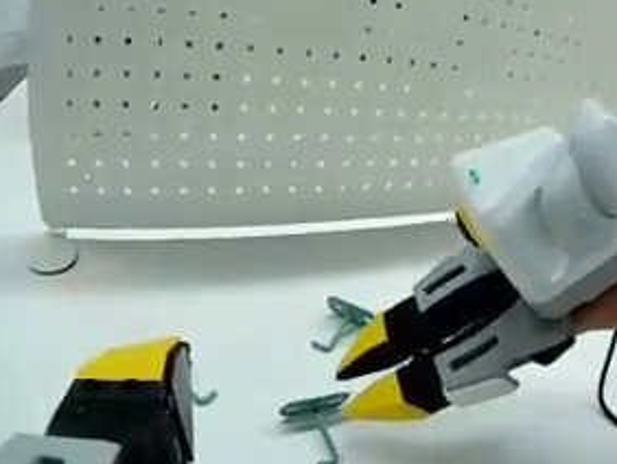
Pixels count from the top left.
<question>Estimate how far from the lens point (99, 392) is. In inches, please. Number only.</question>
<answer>3.5</answer>
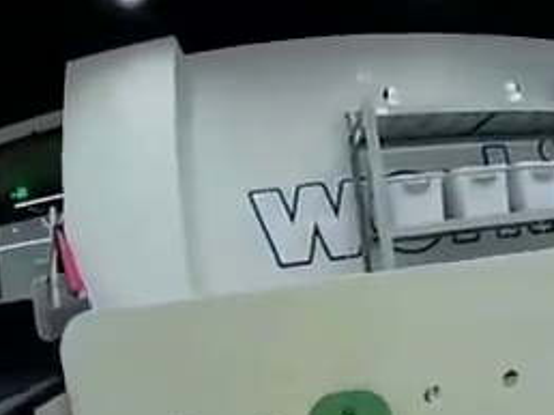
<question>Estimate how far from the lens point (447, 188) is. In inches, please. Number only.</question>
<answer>80.5</answer>
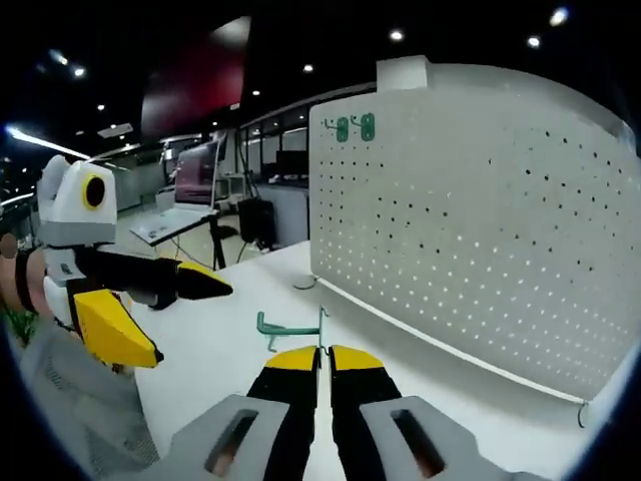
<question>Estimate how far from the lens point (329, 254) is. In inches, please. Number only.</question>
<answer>16.8</answer>
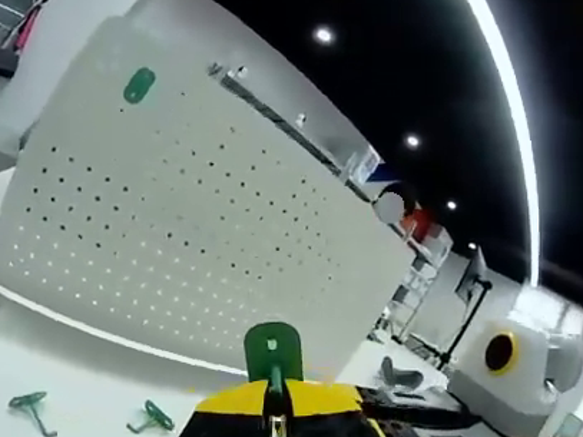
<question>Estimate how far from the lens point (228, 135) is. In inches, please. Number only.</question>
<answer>14.3</answer>
